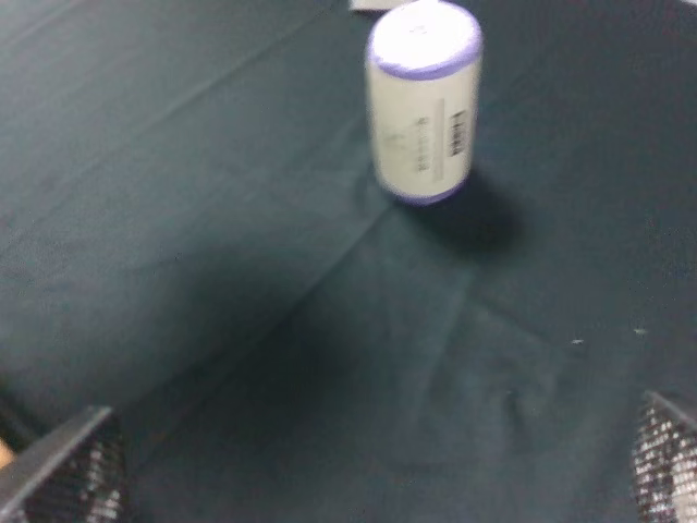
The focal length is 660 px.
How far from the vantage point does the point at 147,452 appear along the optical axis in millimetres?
380

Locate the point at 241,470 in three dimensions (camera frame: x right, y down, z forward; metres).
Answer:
(-0.061, 0.115, 0.370)

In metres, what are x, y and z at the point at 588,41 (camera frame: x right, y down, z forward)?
(0.203, -0.189, 0.573)

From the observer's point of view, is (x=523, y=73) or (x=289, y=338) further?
(x=523, y=73)

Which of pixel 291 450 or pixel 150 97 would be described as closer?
pixel 291 450

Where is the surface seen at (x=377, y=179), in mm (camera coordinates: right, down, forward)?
(20, -62, 493)

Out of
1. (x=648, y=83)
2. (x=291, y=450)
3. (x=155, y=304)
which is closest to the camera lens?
(x=291, y=450)

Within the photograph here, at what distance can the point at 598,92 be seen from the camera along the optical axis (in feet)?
1.755

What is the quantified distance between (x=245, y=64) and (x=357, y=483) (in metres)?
0.380

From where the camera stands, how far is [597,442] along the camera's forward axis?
367mm

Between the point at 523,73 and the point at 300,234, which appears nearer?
the point at 300,234

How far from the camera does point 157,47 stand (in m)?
0.607

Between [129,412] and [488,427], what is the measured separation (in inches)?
8.25

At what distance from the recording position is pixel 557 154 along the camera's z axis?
497 mm

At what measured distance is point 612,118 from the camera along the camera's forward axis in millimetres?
516

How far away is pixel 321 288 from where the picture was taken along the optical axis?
0.439 metres

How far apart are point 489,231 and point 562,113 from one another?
0.443 ft

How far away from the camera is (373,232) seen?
46.4cm

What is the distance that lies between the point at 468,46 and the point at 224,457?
27.3 centimetres

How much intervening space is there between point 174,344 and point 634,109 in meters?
0.386

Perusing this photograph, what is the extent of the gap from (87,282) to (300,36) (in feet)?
0.971

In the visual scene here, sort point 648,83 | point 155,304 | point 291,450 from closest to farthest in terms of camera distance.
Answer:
point 291,450 < point 155,304 < point 648,83

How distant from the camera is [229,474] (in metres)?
0.369
